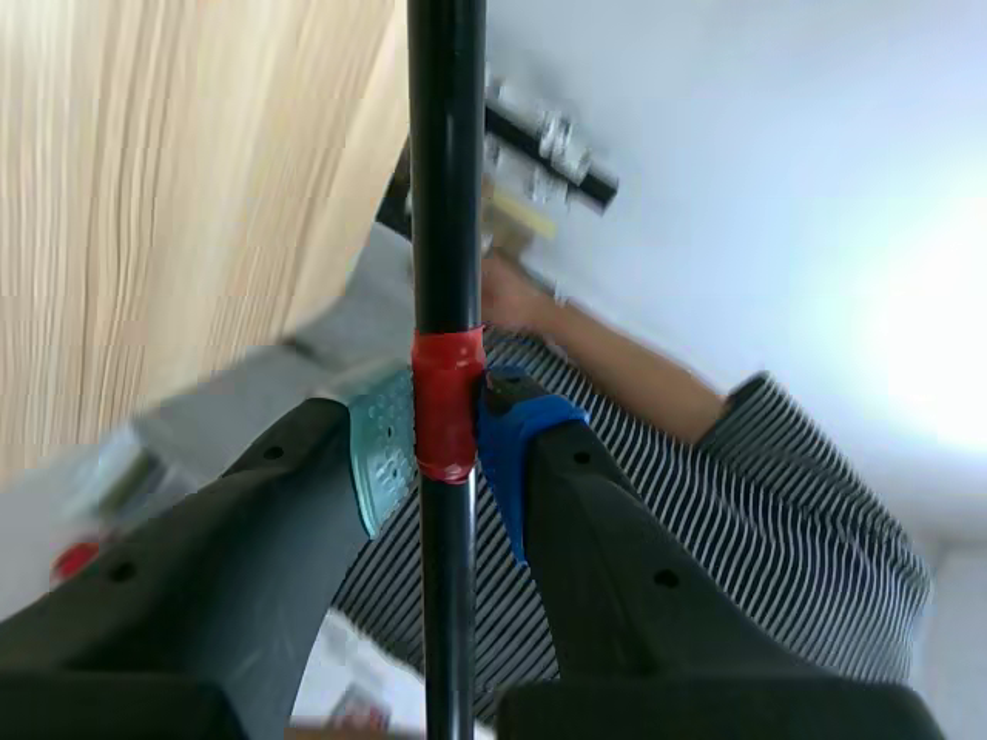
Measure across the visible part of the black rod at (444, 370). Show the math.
Actual size ≈ 1.3 cm
Opposite edges: (414, 370), (480, 370)
Apparent size = 480 - 414 = 66 px
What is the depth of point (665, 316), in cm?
223.7
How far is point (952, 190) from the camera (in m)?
1.19
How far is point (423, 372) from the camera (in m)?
0.12
